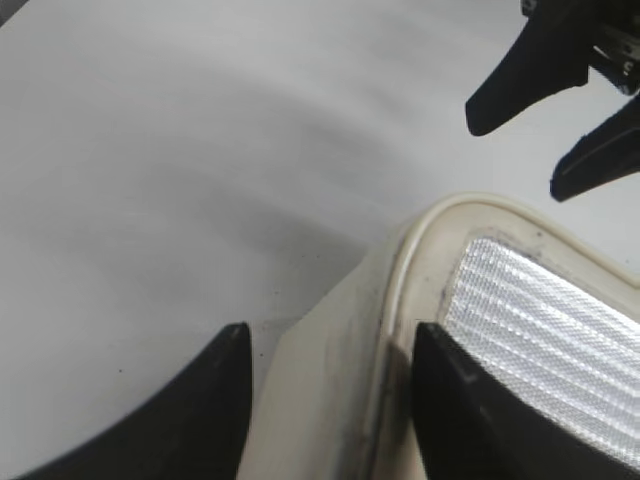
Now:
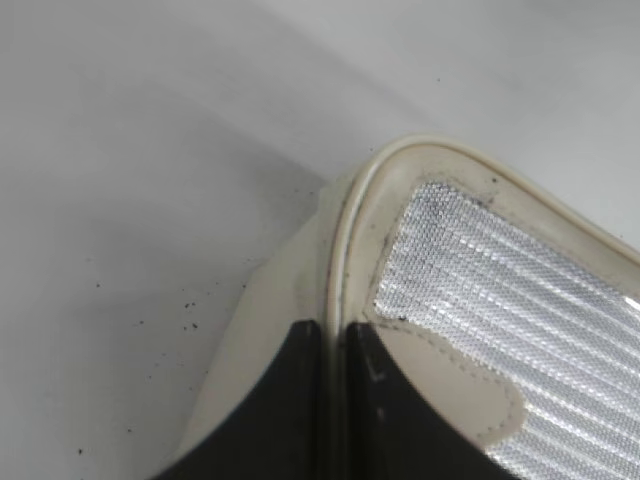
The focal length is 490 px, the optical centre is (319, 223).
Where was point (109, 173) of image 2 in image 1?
[115, 263]
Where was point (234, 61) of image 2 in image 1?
[223, 146]
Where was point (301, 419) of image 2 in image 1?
on the gripper
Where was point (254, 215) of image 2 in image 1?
[254, 286]
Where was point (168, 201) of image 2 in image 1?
[172, 282]
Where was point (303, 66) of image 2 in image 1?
[287, 143]
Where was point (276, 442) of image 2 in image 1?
on the gripper
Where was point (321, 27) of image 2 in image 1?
[300, 106]
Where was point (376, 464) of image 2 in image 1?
on the gripper
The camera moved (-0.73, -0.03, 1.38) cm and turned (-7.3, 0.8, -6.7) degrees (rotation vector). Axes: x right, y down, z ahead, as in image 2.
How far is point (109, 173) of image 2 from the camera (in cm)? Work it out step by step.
Same point in image 1: (115, 263)
Lens distortion: small
Without the rotation = (115, 263) rotated by (7.3, -0.8, 6.7) degrees = (107, 176)
Parallax in y = 176 - 173 = 3 px, too small to triangulate
Depth by eye ~ 25.3 cm
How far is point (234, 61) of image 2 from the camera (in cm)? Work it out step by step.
Same point in image 1: (223, 146)
Lens distortion: small
Without the rotation = (223, 146) rotated by (7.3, -0.8, 6.7) degrees = (227, 69)
Parallax in y = 69 - 61 = 8 px, too small to triangulate
Depth by eye ~ 28.8 cm
